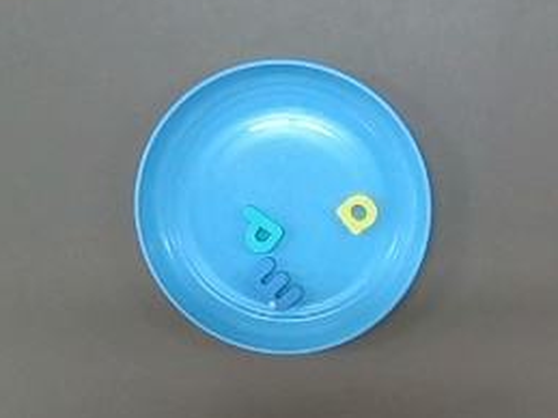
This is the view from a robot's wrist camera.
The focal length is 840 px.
**How broad is the blue plate seen at 281,186? (in cm) A rough figure will do. Leave out the unit.**
20

